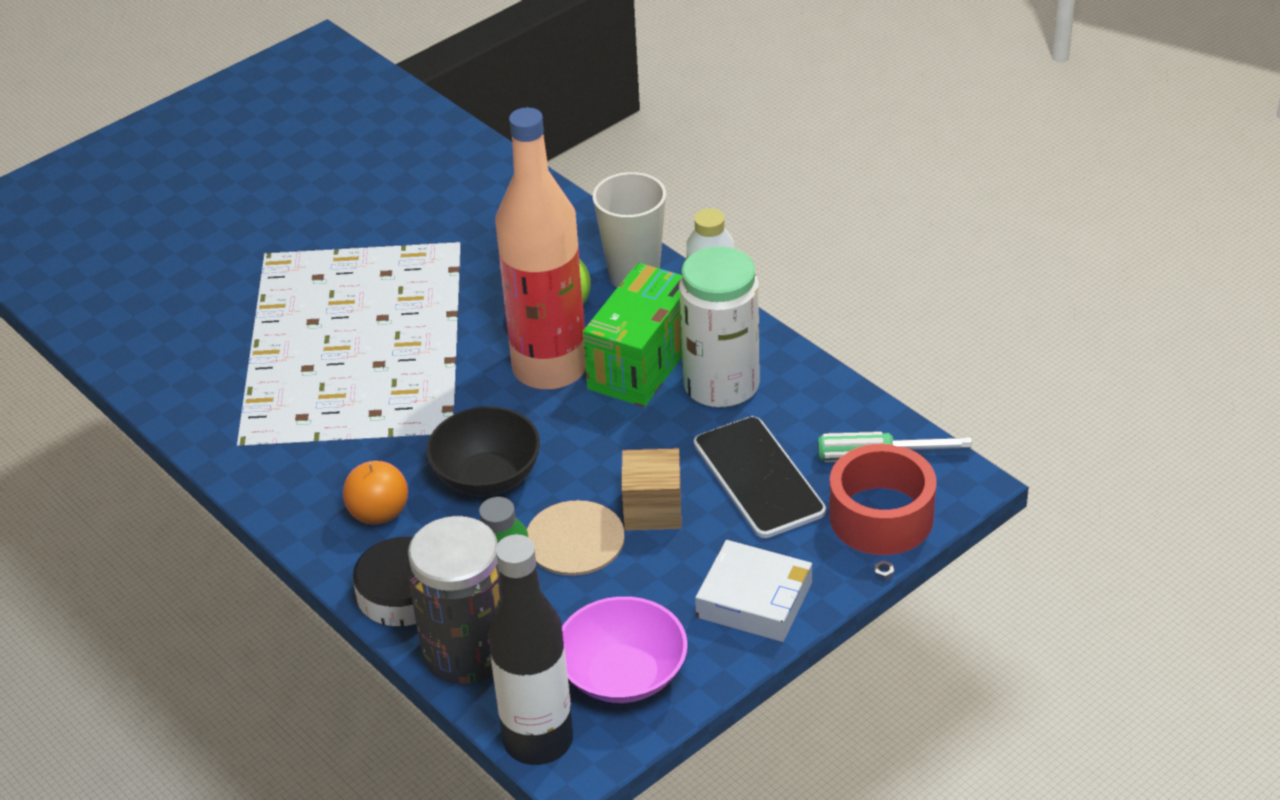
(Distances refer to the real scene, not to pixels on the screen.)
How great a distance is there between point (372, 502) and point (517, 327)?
0.240 meters

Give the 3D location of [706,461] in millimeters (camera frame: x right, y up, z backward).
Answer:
(63, -58, -2088)

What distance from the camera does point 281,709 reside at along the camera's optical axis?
8.868ft

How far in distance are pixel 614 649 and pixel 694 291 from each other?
1.164ft

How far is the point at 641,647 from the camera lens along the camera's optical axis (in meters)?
1.922

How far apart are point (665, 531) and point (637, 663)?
16.3 cm

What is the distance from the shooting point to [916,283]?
3.246m

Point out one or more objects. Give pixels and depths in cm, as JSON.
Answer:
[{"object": "block", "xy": [651, 489], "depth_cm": 199.7}]

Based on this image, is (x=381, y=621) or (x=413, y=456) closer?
(x=381, y=621)

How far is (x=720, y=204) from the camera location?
3406 millimetres

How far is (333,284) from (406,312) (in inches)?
3.74

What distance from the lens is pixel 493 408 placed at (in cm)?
210.3

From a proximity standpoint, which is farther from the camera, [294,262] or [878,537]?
[294,262]

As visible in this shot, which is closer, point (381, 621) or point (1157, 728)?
point (381, 621)

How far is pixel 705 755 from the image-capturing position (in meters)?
2.622

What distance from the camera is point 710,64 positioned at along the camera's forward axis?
3.688 meters

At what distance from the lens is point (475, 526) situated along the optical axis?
6.095 ft

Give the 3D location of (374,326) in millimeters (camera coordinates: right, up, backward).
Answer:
(-273, 76, -2262)
